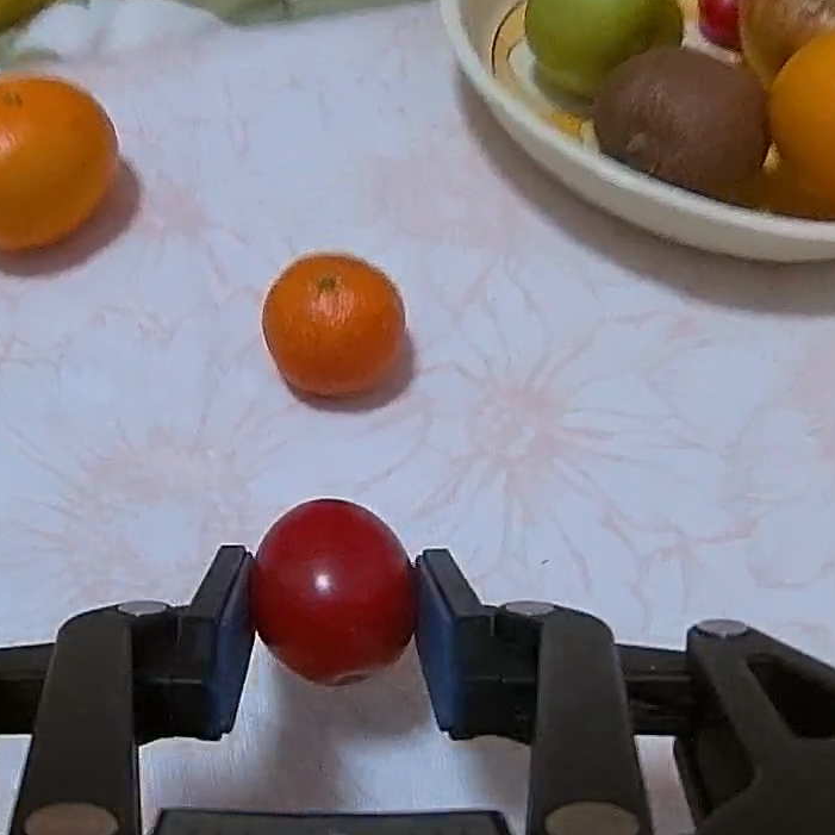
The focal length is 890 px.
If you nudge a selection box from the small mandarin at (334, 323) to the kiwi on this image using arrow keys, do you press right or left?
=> right
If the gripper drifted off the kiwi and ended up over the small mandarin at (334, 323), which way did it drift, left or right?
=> left
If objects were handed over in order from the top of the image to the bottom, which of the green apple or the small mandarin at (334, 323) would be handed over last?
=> the small mandarin
